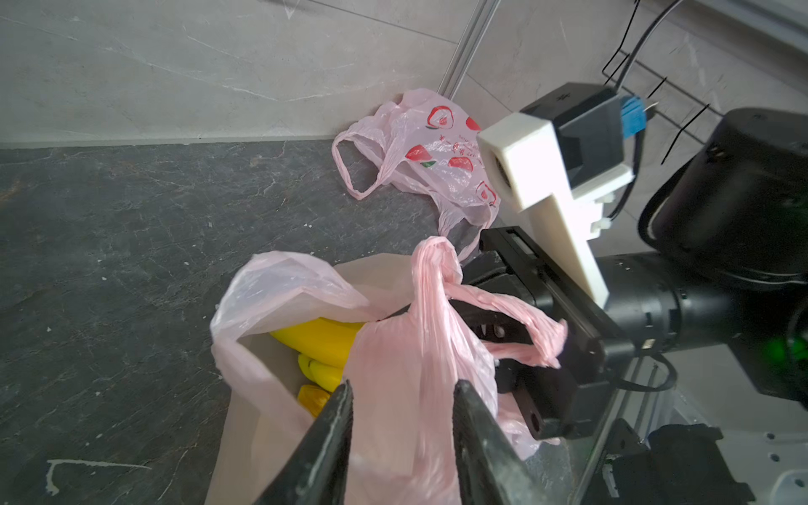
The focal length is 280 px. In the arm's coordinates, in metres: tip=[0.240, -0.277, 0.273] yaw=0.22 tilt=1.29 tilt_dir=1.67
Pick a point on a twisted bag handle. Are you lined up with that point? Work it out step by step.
Twisted bag handle: pixel (503, 306)
Spot straight below the gripper: (301, 497)
Offset right in the image ~ 0.039 m
Offset up in the image ~ 0.034 m
Image right, in the arm's axes = (cos(yaw), sin(yaw)) = (cos(0.22), sin(0.22)) = (0.976, 0.218)
Image up, in the arm's axes = (-sin(yaw), cos(yaw)) = (-0.218, 0.976)
Move = offset right * image right + offset up * image up = 0.039 * (0.976, 0.218) + 0.034 * (-0.218, 0.976) = (0.031, 0.042) m
Target = tip + move = (0.240, -0.277) + (0.031, 0.042) = (0.271, -0.235) m
Distance to move = sqrt(0.031**2 + 0.042**2) = 0.052 m
Lined up (within 0.02 m)? 0.052 >= 0.02, so no
